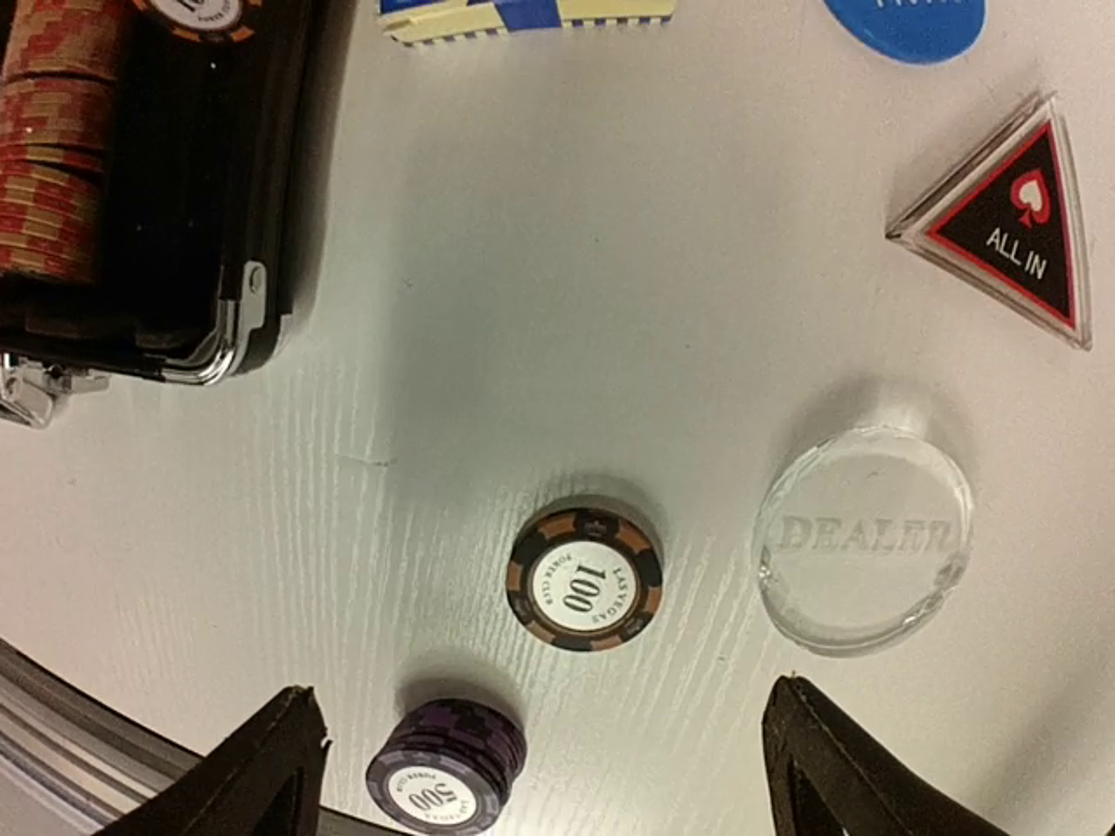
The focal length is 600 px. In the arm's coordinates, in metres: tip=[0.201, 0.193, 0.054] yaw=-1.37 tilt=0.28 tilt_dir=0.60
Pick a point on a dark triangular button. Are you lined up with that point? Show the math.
Dark triangular button: pixel (997, 222)
Spot straight below the gripper: (564, 581)
Offset right in the picture ≈ 0.109 m
Offset up in the picture ≈ 0.093 m
Picture right, in the arm's axes = (cos(yaw), sin(yaw)) = (cos(-1.37), sin(-1.37)) = (0.199, -0.980)
Picture up, in the arm's axes = (-sin(yaw), cos(yaw)) = (0.980, 0.199)
Move = offset right · picture right + offset up · picture up = 0.109 · (0.199, -0.980) + 0.093 · (0.980, 0.199) = (0.113, -0.088) m
Goal = tip + move = (0.201, 0.193) + (0.113, -0.088) = (0.314, 0.105) m
Length of the move = √(0.113² + (-0.088)²) = 0.143 m
Lined up (within 0.02 m)? 0.143 ≥ 0.02, so no
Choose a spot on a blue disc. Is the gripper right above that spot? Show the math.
Blue disc: pixel (908, 30)
Spot straight below the gripper: (564, 581)
Offset right in the picture ≈ 0.088 m
Offset up in the picture ≈ 0.141 m
Picture right, in the arm's axes = (cos(yaw), sin(yaw)) = (cos(-1.37), sin(-1.37)) = (0.199, -0.980)
Picture up, in the arm's axes = (-sin(yaw), cos(yaw)) = (0.980, 0.199)
Move = offset right · picture right + offset up · picture up = 0.088 · (0.199, -0.980) + 0.141 · (0.980, 0.199) = (0.156, -0.058) m
Goal = tip + move = (0.201, 0.193) + (0.156, -0.058) = (0.357, 0.135) m
Length of the move = √(0.156² + (-0.058)²) = 0.166 m
Lined up (within 0.02 m)? 0.166 ≥ 0.02, so no
